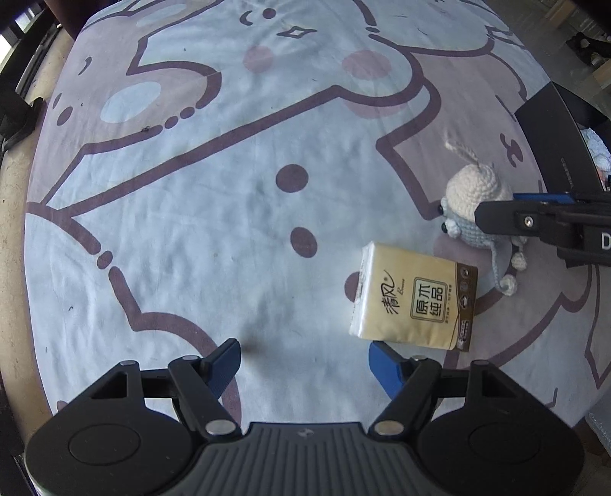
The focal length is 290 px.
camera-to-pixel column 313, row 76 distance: 18.6 centimetres
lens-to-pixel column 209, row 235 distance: 17.0 centimetres
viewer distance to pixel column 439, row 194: 18.2 centimetres
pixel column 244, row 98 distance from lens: 18.0 centimetres
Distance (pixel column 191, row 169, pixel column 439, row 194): 17.5 centimetres
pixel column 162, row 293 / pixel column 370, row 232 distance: 13.7 centimetres
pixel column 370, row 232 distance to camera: 17.6 centimetres
